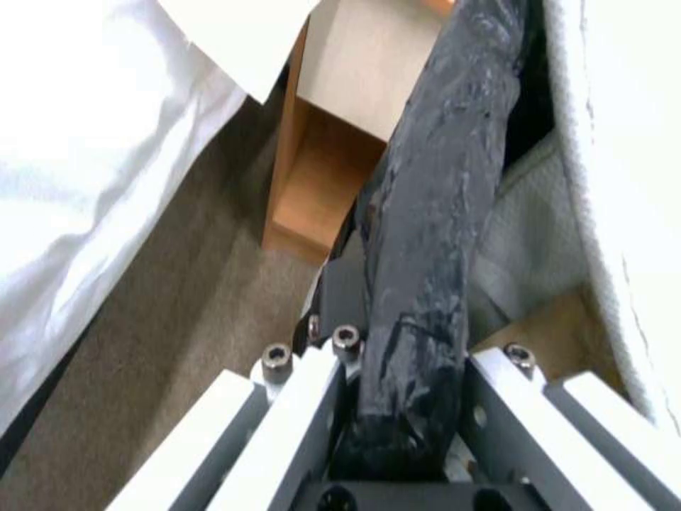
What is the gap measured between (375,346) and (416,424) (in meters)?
0.015

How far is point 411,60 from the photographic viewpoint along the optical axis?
41.4 cm

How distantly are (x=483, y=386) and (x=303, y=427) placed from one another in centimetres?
4.3

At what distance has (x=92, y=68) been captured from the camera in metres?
0.165

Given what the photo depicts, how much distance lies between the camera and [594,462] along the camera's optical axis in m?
0.062

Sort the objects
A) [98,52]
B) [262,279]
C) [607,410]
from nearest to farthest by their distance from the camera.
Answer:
1. [607,410]
2. [98,52]
3. [262,279]

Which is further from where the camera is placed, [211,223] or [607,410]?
[211,223]

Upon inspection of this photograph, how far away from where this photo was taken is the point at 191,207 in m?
0.683

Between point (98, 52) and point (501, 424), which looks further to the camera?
point (98, 52)

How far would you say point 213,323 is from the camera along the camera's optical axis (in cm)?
60.3

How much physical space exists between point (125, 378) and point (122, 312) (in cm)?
8.5

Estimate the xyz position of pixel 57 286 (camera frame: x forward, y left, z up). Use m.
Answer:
(0.177, 0.145, -0.012)

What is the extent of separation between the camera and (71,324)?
0.191 meters

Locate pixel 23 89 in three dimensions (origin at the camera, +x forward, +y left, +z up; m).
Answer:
(0.143, 0.132, 0.052)

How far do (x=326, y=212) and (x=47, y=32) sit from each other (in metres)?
0.556

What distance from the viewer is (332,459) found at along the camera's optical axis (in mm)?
84

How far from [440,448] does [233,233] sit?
65.1cm

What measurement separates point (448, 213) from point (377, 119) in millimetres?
415

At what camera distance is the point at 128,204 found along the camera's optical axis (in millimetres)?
204

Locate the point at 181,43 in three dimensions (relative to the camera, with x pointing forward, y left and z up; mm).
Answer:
(202, 93, 93)

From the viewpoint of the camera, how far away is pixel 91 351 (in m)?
0.532

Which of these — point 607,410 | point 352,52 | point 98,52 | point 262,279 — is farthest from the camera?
point 262,279
